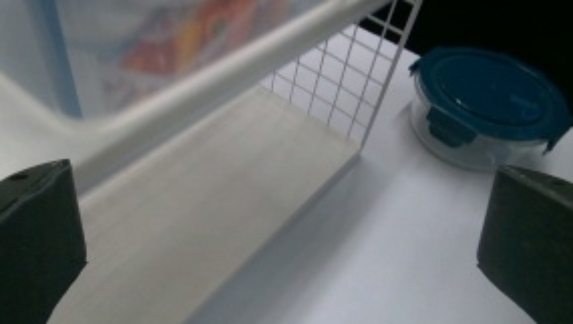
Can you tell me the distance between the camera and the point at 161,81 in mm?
166

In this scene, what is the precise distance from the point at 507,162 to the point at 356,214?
0.193m

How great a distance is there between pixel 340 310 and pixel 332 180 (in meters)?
0.129

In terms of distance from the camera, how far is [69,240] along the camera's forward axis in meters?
0.084

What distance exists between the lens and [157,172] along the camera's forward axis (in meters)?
0.387

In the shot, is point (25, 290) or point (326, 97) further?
point (326, 97)

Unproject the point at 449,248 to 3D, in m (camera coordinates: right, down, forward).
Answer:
(0.146, 0.078, 0.400)

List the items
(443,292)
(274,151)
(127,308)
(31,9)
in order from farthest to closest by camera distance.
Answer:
(274,151)
(443,292)
(127,308)
(31,9)

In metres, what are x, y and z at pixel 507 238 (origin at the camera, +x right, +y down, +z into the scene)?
(0.044, 0.015, 0.090)

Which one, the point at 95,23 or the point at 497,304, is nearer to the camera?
the point at 95,23

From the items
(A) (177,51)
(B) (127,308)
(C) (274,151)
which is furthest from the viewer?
(C) (274,151)

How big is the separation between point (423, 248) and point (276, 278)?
0.138 metres

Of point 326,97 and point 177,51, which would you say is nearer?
point 177,51

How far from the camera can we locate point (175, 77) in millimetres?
171

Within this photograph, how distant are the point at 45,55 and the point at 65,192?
0.216 ft

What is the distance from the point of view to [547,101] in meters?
0.466

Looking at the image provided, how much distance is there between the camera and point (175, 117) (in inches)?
6.93

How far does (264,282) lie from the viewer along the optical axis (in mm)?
346

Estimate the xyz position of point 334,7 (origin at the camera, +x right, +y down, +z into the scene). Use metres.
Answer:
(0.026, -0.084, 0.247)

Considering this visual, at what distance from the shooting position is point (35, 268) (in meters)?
0.073

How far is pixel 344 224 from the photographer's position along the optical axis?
15.75 inches

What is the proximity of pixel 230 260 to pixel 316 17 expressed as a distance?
7.65 inches

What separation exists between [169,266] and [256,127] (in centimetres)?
17.8
